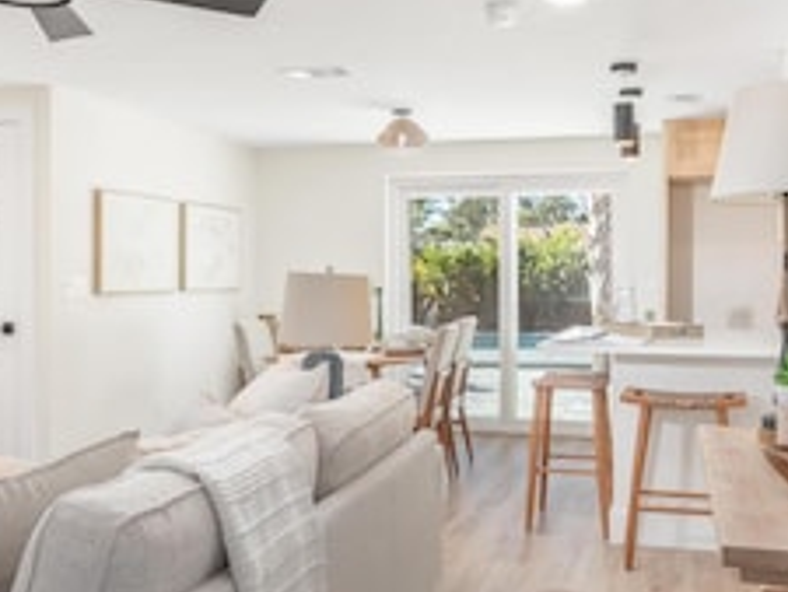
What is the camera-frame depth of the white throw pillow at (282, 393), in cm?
331.4
